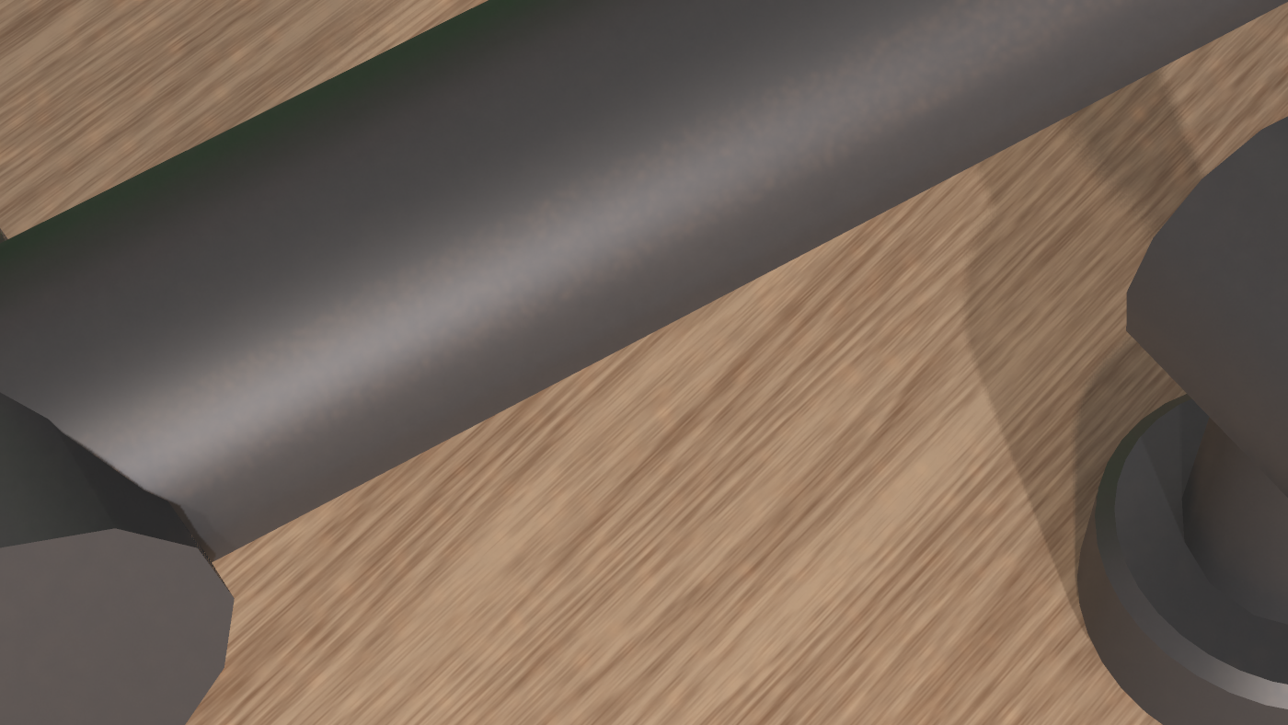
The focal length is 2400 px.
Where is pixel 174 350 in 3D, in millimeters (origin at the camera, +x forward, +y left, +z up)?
(325, 64, 2)

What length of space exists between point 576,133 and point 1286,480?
0.229 meters

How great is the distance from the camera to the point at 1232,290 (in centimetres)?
49.6

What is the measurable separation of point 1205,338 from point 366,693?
0.217m

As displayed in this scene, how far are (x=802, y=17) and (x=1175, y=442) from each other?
27.8 centimetres

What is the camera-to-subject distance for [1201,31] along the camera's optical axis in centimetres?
36.2

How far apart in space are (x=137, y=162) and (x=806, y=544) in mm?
225

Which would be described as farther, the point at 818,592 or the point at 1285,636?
the point at 818,592

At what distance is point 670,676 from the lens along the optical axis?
22.93 inches

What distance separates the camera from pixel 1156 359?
0.527 metres

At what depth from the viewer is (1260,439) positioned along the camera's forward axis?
501 millimetres

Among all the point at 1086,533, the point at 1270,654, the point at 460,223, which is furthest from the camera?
the point at 1086,533

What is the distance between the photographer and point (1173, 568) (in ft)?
1.844

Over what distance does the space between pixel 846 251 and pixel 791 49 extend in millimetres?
332

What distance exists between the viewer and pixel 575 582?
23.56 inches

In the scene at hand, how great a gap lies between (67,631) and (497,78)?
0.314 ft

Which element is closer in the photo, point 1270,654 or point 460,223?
point 460,223

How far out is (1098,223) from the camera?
0.674m

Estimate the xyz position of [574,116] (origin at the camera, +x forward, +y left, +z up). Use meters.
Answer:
(0.333, 0.010, 0.034)

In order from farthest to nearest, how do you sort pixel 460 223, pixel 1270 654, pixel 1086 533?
pixel 1086 533 > pixel 1270 654 > pixel 460 223

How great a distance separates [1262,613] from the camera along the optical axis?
55.3 centimetres

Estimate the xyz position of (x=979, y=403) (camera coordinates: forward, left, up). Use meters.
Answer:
(0.634, -0.089, -0.011)
